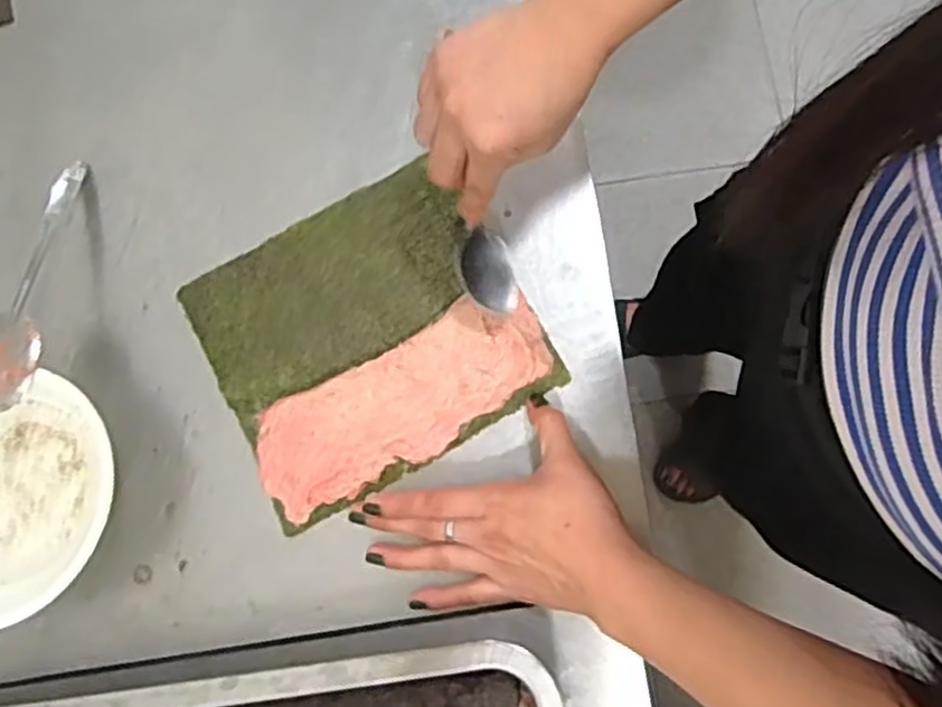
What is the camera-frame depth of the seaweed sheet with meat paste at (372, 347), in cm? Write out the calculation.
Edges: (250, 446), (523, 294)
Actual size across the view ≈ 20.3 cm
Size in pixels = √((523 - 250)² + (446 - 294)²) = 312 px
Focal length ≈ 750 px
Distance = focal length · actual size / size in pixels = 750 · 20.3 / 312 = 48.8 cm
